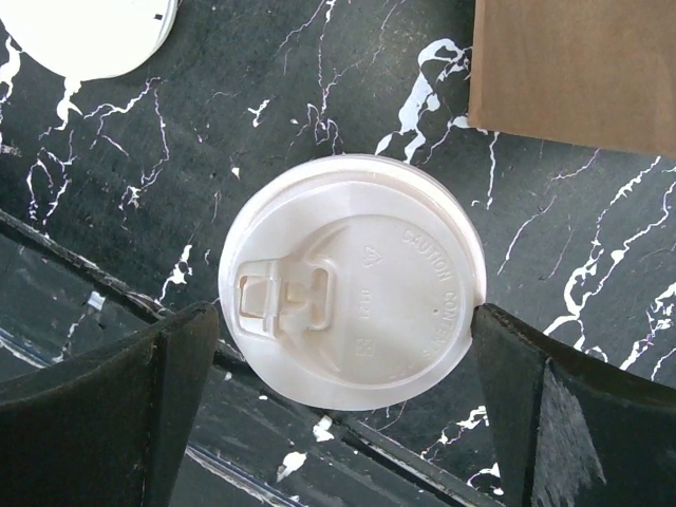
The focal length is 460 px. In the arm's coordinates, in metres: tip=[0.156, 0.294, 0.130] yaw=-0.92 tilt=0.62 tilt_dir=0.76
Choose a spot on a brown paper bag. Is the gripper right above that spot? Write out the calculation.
Brown paper bag: pixel (673, 78)
Where the gripper would land: (341, 312)
Error right in the picture ≈ 0.070 m
Error up in the picture ≈ 0.066 m
Picture right, in the arm's axes = (cos(yaw), sin(yaw)) = (cos(-0.92), sin(-0.92)) = (0.606, -0.796)
Picture up, in the arm's axes = (-sin(yaw), cos(yaw)) = (0.796, 0.606)
Move = error right * picture right + error up * picture up = 0.070 * (0.606, -0.796) + 0.066 * (0.796, 0.606) = (0.095, -0.016) m
New position = tip + move = (0.156, 0.294) + (0.095, -0.016) = (0.251, 0.278) m
Length of the move = sqrt(0.095^2 + (-0.016)^2) = 0.096 m
Lined up (within 0.02 m)? 0.096 >= 0.02, so no
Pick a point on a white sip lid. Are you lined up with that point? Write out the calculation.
White sip lid: pixel (353, 264)
Where the gripper would land: (341, 312)
Error right in the picture ≈ 0.004 m
Error up in the picture ≈ 0.017 m
Picture right, in the arm's axes = (cos(yaw), sin(yaw)) = (cos(-0.92), sin(-0.92)) = (0.606, -0.796)
Picture up, in the arm's axes = (-sin(yaw), cos(yaw)) = (0.796, 0.606)
Move = error right * picture right + error up * picture up = 0.004 * (0.606, -0.796) + 0.017 * (0.796, 0.606) = (0.016, 0.007) m
New position = tip + move = (0.156, 0.294) + (0.016, 0.007) = (0.172, 0.301) m
Length of the move = sqrt(0.016^2 + 0.007^2) = 0.017 m
Lined up (within 0.02 m)? 0.017 < 0.02, so yes
